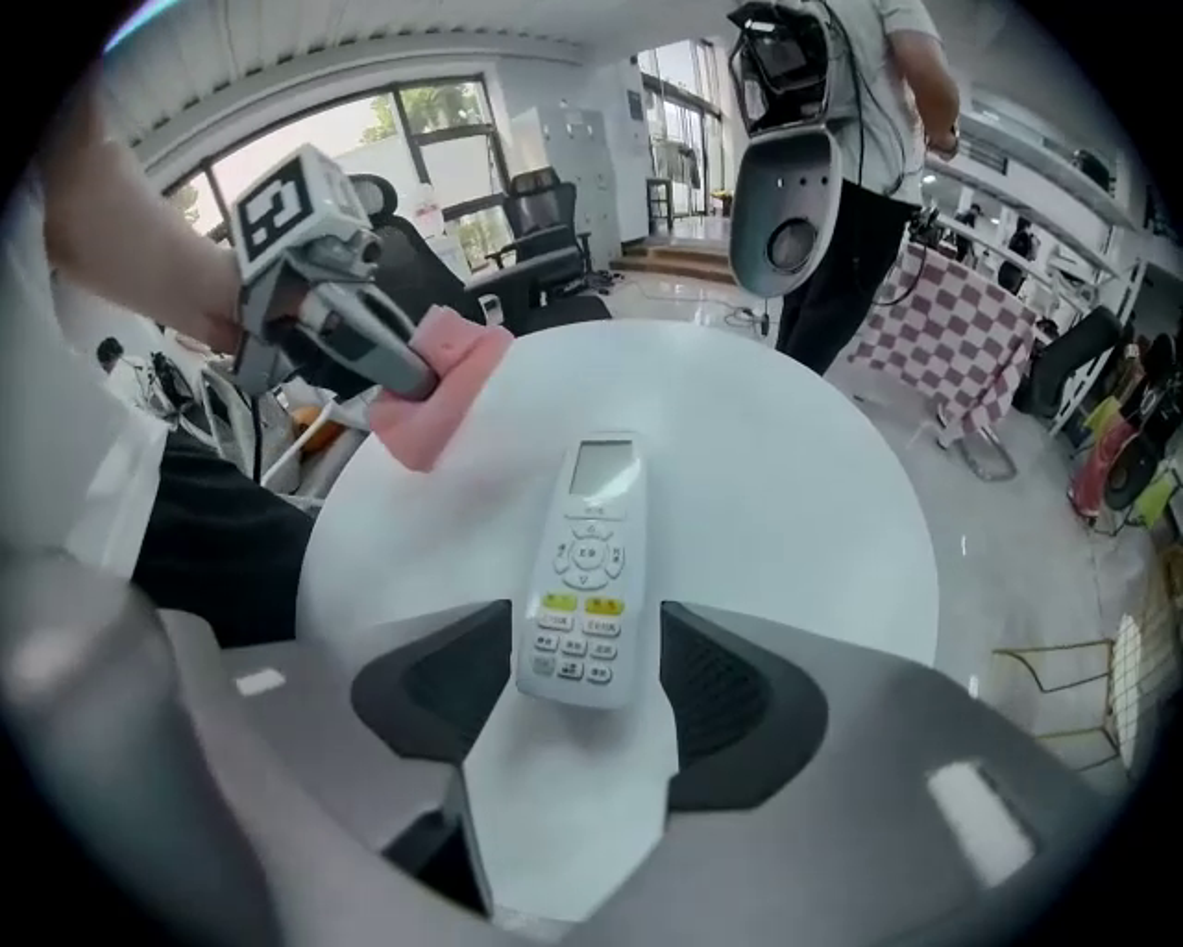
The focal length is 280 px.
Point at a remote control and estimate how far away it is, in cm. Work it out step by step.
Location: (586, 576)
Endpoints: (536, 563), (644, 576)
Apparent size = sqrt((644 - 536)^2 + (576 - 563)^2) = 109 px
Real size ≈ 4.9 cm
Depth = focal length * real size / apparent size = 280 * 4.9 / 109 = 12.6 cm
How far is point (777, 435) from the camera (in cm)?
17.8
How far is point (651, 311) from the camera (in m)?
1.973
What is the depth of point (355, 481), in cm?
22.6
